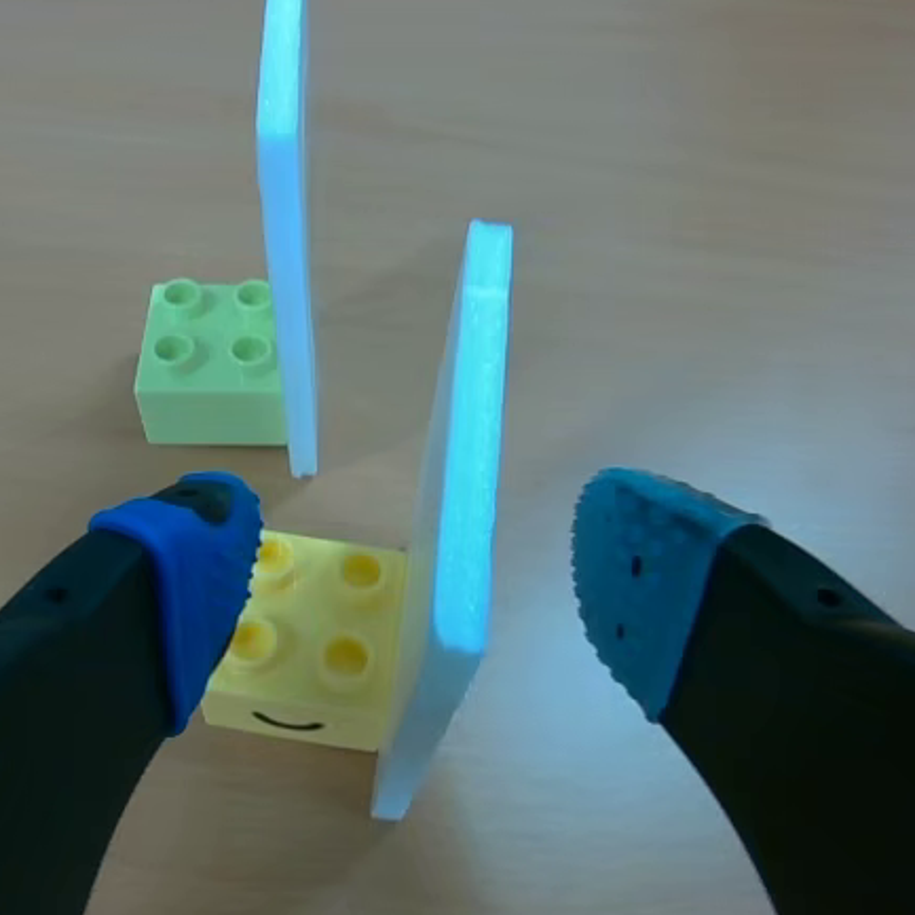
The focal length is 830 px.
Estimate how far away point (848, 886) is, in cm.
8.7
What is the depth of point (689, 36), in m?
0.305
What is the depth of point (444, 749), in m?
0.152
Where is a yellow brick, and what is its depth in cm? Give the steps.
Location: (309, 666)
Edges: (291, 739), (322, 540)
Size in pixels = √((322 − 291)² + (739 − 540)²) = 201 px
Real size ≈ 3.5 cm
Depth = focal length × real size ÷ size in pixels = 830 × 3.5 ÷ 201 = 14.5 cm
